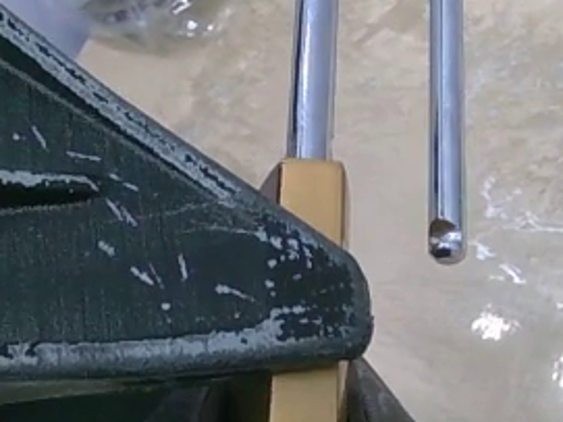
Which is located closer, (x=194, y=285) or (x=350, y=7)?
(x=194, y=285)

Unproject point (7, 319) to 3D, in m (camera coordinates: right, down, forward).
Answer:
(-0.030, 0.012, 0.090)

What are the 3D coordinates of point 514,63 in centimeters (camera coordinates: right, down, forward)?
(10.3, -6.5, 36.8)

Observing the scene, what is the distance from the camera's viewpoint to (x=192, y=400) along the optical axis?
111mm

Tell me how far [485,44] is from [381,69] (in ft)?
0.171

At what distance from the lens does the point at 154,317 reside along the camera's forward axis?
0.305 feet

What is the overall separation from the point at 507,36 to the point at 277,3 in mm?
139

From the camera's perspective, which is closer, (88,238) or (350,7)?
(88,238)

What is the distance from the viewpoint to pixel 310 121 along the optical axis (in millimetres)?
116

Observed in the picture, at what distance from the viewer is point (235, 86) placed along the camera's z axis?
0.452 meters

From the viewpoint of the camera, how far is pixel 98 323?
0.092 meters

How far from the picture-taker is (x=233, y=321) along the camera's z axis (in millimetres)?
95

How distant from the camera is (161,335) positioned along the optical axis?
9.2 cm

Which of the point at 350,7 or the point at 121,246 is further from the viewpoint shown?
the point at 350,7

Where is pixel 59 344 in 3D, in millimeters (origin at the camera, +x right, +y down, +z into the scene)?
(-24, 15, 89)

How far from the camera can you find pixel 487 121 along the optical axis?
14.35 inches

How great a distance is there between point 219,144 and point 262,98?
33mm

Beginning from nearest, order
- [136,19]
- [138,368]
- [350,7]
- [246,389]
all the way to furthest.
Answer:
[138,368], [246,389], [350,7], [136,19]

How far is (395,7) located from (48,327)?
35.4cm

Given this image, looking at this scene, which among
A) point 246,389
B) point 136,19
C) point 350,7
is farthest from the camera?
point 136,19

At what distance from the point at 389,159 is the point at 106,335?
30.2 centimetres

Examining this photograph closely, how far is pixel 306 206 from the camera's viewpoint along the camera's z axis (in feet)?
0.365

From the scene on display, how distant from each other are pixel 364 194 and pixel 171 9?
0.168 meters
